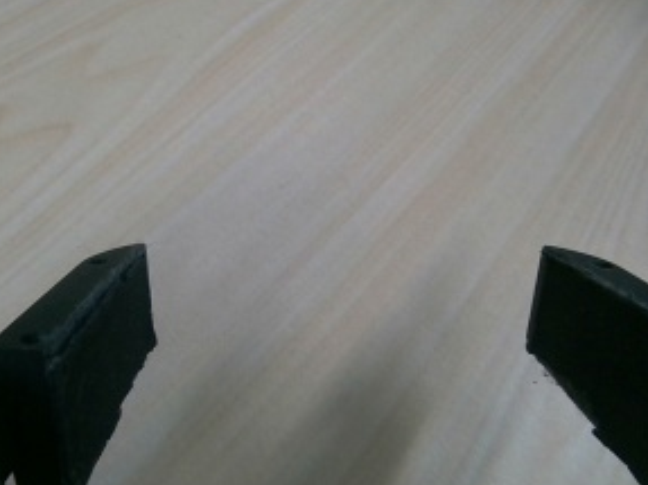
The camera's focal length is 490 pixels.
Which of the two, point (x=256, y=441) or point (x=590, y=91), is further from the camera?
Point (x=590, y=91)
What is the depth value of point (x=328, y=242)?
Approx. 14.7 cm
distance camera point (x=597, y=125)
Approx. 18.1 cm
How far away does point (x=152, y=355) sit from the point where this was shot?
Approx. 12.5 cm
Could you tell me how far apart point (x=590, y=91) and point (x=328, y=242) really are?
Approx. 12.2 cm
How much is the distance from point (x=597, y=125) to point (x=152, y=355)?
Approx. 17.0 cm
